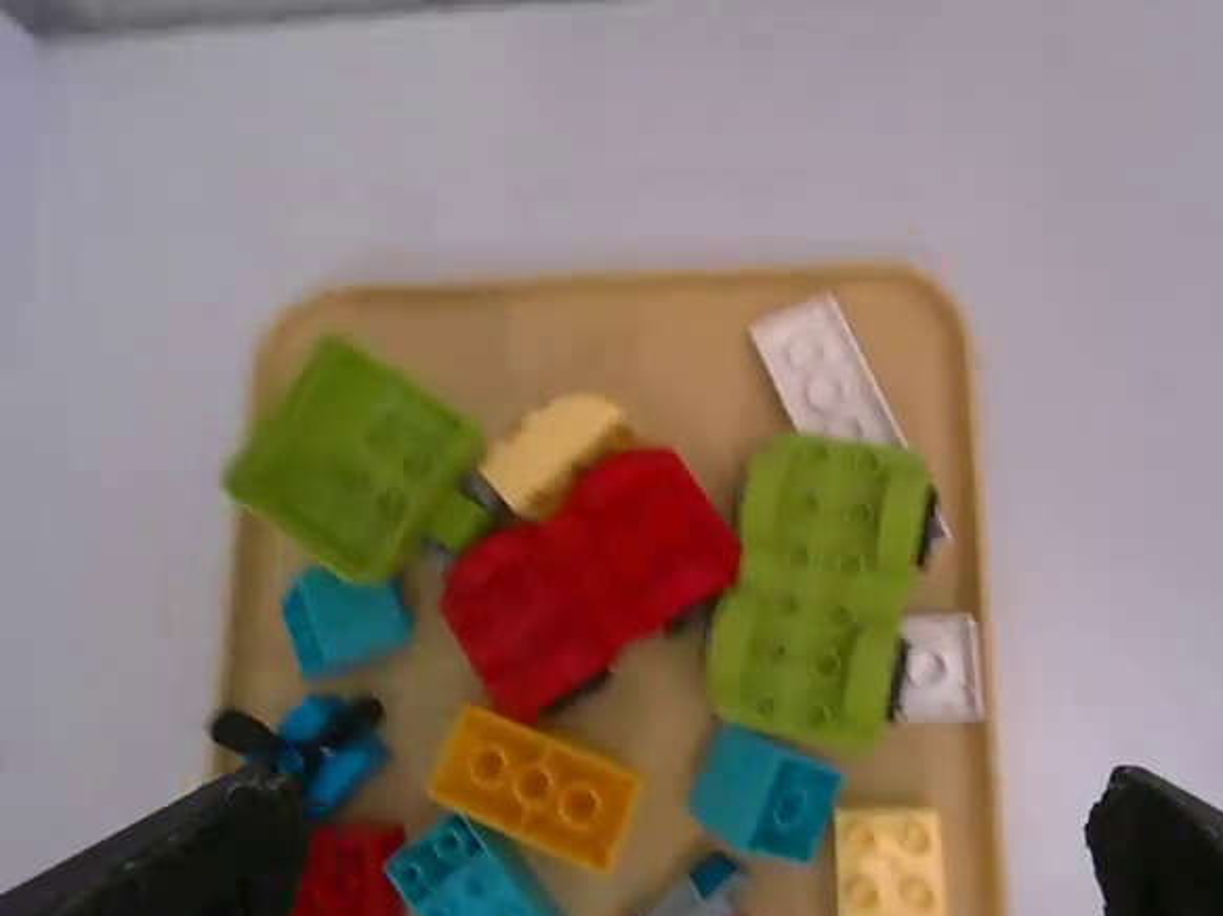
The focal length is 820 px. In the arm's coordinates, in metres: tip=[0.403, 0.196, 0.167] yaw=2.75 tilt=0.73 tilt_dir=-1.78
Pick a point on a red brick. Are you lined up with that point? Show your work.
Red brick: at (341, 910)
Going straight down, the gripper lands at: (782, 759)
Gap right in the image ≈ -0.144 m
Gap up in the image ≈ -0.047 m
Image right, in the arm's axes = (cos(yaw), sin(yaw)) = (cos(2.75), sin(2.75)) = (-0.924, 0.382)
Image up, in the arm's axes = (-sin(yaw), cos(yaw)) = (-0.382, -0.924)
Move = gap right · image right + gap up · image up = -0.144 · (-0.924, 0.382) + (-0.047) · (-0.382, -0.924) = (0.151, -0.012) m
New position = tip + move = (0.403, 0.196) + (0.151, -0.012) = (0.554, 0.184) m
Length of the move = √(0.151² + (-0.012)²) = 0.151 m
Lined up (within 0.02 m)? 0.151 ≥ 0.02, so no
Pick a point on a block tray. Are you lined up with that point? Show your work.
Block tray: at (982, 696)
Going straight down, the gripper lands at: (782, 759)
Gap right in the image ≈ 0.064 m
Gap up in the image ≈ 0.019 m
Image right, in the arm's axes = (cos(yaw), sin(yaw)) = (cos(2.75), sin(2.75)) = (-0.924, 0.382)
Image up, in the arm's axes = (-sin(yaw), cos(yaw)) = (-0.382, -0.924)
Move = gap right · image right + gap up · image up = 0.064 · (-0.924, 0.382) + 0.019 · (-0.382, -0.924) = (-0.066, 0.007) m
New position = tip + move = (0.403, 0.196) + (-0.066, 0.007) = (0.337, 0.203) m
Length of the move = √((-0.066)² + 0.007²) = 0.066 m
Lined up (within 0.02 m)? 0.066 ≥ 0.02, so no
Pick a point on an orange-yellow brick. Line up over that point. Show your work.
Orange-yellow brick: at (536, 788)
Going straight down, the gripper lands at: (782, 759)
Gap right in the image ≈ -0.079 m
Gap up in the image ≈ -0.009 m
Image right, in the arm's axes = (cos(yaw), sin(yaw)) = (cos(2.75), sin(2.75)) = (-0.924, 0.382)
Image up, in the arm's axes = (-sin(yaw), cos(yaw)) = (-0.382, -0.924)
Move = gap right · image right + gap up · image up = -0.079 · (-0.924, 0.382) + (-0.009) · (-0.382, -0.924) = (0.076, -0.022) m
New position = tip + move = (0.403, 0.196) + (0.076, -0.022) = (0.479, 0.174) m
Length of the move = √(0.076² + (-0.022)²) = 0.079 m
Lined up before moving (within 0.02 m)? 0.079 ≥ 0.02, so no
